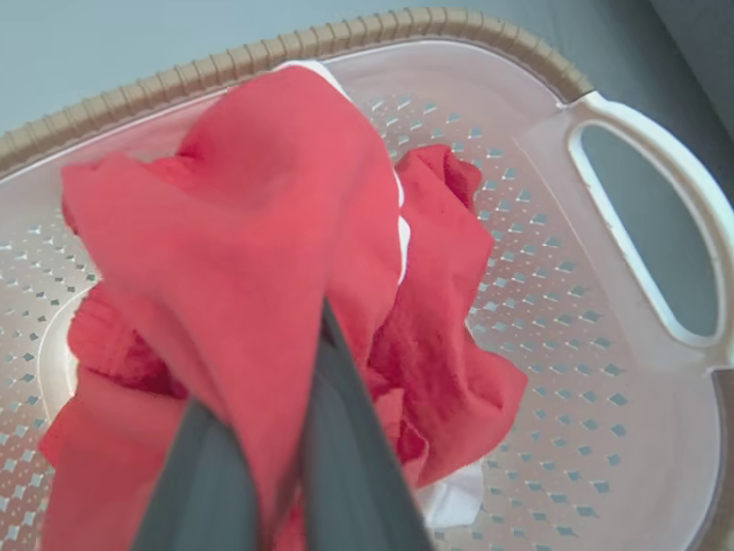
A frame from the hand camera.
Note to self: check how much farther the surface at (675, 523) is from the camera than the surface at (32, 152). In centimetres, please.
4.9 centimeters.

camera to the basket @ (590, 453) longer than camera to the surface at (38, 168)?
Yes.

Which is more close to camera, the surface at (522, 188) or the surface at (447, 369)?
The surface at (447, 369).

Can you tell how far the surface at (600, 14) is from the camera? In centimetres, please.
43.5 centimeters.

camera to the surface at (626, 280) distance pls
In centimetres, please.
22.5 centimeters.

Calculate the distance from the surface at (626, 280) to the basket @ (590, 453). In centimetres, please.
8.3 centimeters.

